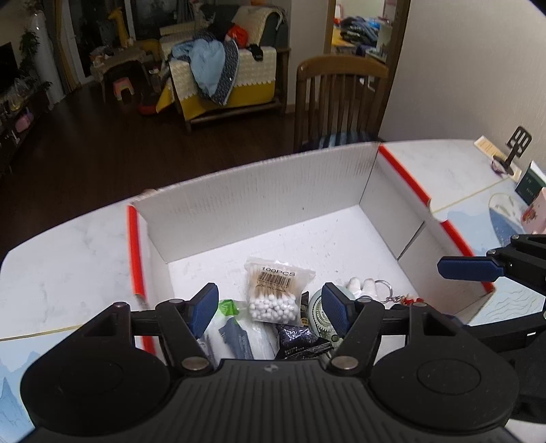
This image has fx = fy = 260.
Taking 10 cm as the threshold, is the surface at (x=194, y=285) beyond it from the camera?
Yes
